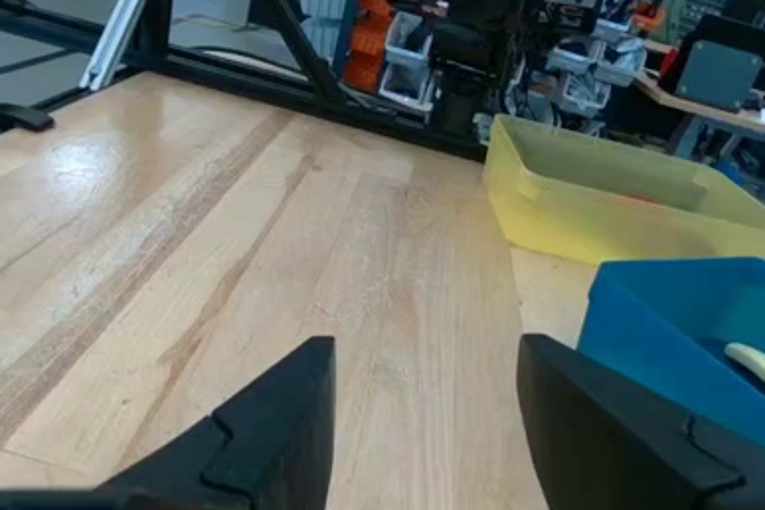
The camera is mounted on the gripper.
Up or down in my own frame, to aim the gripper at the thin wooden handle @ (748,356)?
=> Down.
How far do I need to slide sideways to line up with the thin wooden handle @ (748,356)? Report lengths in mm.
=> 259 millimetres to the right.
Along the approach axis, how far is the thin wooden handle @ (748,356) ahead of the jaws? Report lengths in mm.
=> 298 millimetres.
